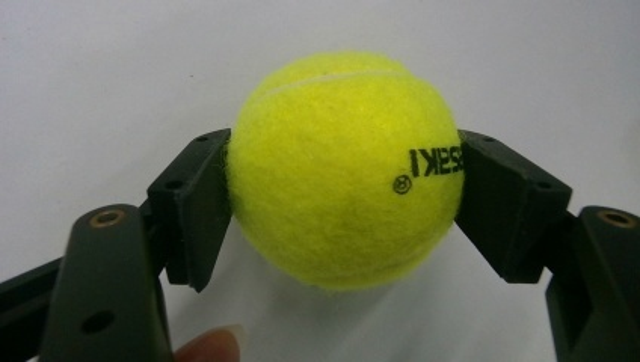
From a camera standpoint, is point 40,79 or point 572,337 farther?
point 40,79

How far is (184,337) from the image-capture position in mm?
106

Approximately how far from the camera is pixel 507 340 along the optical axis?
0.12m

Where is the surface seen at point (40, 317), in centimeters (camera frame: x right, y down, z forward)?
(-5.4, 2.6, 6.3)

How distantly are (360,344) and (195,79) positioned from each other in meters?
0.12

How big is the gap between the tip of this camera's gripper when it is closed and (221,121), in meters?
0.05

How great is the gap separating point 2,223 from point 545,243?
16.3 centimetres

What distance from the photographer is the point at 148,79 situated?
0.13 m

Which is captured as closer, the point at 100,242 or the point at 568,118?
the point at 100,242

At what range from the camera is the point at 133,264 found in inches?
2.37

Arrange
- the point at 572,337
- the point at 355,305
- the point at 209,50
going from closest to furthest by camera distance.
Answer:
the point at 572,337 → the point at 355,305 → the point at 209,50

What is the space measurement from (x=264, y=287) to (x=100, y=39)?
0.12 m

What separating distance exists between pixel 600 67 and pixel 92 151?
0.785 feet

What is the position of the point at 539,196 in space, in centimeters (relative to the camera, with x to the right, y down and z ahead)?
(4.9, 0.4, 7.3)

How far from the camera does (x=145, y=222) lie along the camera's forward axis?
0.247 feet

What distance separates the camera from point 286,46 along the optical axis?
0.14 metres

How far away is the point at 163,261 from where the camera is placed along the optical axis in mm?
77

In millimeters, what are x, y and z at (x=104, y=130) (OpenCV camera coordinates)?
(-81, -19, 122)

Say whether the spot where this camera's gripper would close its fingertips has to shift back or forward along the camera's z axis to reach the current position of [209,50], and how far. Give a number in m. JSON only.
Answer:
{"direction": "forward", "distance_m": 0.030}

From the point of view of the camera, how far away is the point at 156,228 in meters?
0.07

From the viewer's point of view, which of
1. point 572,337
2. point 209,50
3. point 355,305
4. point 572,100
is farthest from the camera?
point 572,100

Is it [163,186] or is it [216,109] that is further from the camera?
[216,109]

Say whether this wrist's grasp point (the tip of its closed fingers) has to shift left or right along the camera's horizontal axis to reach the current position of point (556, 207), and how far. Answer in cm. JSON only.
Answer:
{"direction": "right", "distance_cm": 4.9}

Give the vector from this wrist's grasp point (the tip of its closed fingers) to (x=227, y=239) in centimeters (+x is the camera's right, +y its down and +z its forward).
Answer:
(-3.8, 2.5, 0.9)

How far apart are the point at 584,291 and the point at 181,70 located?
147 mm

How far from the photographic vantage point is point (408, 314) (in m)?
0.12

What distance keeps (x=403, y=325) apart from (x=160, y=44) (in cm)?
14.6
